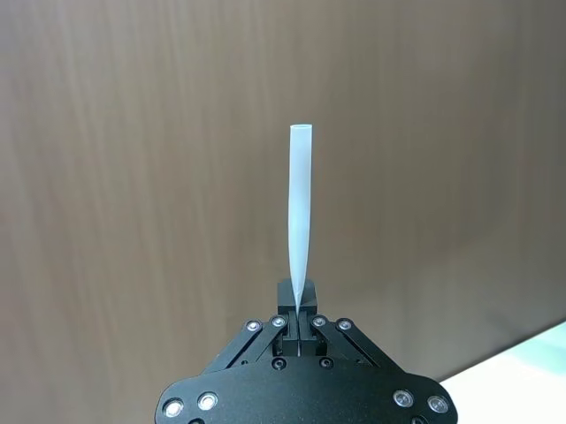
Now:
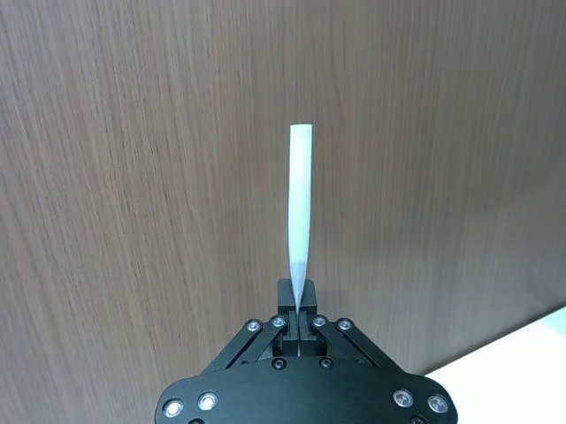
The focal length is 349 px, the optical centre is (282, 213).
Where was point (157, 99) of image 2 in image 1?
[186, 205]
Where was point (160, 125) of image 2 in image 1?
[188, 221]
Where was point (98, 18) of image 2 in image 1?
[152, 162]
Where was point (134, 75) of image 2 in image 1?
[172, 192]
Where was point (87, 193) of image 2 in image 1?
[142, 267]
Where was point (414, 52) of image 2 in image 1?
[362, 154]
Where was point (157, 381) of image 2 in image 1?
hidden
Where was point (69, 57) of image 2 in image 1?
[135, 186]
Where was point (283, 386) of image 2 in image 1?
on the gripper
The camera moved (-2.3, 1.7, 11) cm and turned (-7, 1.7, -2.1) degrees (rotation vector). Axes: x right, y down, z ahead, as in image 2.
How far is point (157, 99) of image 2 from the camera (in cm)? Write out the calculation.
Same point in image 1: (186, 205)
Lens distortion: small
With the camera's turn undone = (186, 205) rotated by (7, -1.7, 2.1) degrees = (175, 158)
Disparity in y = 158 - 99 = 59 px
Pixels from centre = 158 - 213 = -55 px
Depth = (focal length × move down - pixels from centre × move ahead) / disparity = (349 × 1.7 - (-55) × 11) / 59 = (593.3 - (-605)) / 59 = 1198.3 / 59 = 20.3 cm
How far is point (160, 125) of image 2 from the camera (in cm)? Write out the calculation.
Same point in image 1: (188, 221)
Lens distortion: small
With the camera's turn undone = (188, 221) rotated by (7, -1.7, 2.1) degrees = (177, 174)
Disparity in y = 174 - 125 = 49 px
Pixels from centre = 174 - 213 = -39 px
Depth = (focal length × move down - pixels from centre × move ahead) / disparity = (349 × 1.7 - (-39) × 11) / 49 = (593.3 - (-429)) / 49 = 1022.3 / 49 = 20.9 cm
